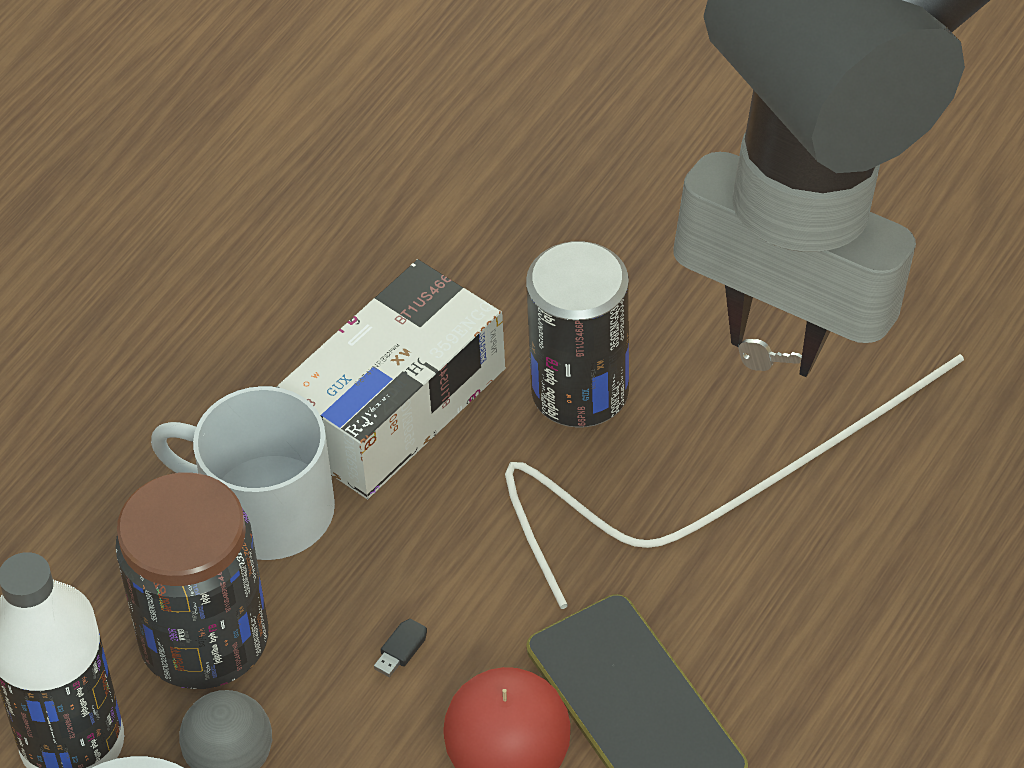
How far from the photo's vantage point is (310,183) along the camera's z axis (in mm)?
2141

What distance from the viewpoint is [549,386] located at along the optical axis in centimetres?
196.8

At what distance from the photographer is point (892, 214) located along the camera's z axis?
82.86 inches

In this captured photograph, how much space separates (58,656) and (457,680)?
0.886ft

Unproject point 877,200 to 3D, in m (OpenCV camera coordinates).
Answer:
(0.259, -0.130, 2.113)

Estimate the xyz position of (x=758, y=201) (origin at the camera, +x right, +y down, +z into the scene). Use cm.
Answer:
(12.7, -9.4, 153.1)

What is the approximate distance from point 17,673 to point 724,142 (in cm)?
69.5

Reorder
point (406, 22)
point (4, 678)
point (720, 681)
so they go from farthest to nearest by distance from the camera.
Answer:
point (406, 22), point (720, 681), point (4, 678)

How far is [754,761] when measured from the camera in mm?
1833

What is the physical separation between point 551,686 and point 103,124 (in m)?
0.621

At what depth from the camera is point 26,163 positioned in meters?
2.163

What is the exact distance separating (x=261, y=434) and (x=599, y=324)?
9.43 inches

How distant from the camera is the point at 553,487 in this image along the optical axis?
6.435 ft

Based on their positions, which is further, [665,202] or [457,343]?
[665,202]

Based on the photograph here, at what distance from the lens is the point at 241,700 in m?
1.812

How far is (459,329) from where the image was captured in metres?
1.972

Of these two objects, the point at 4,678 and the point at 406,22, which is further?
the point at 406,22
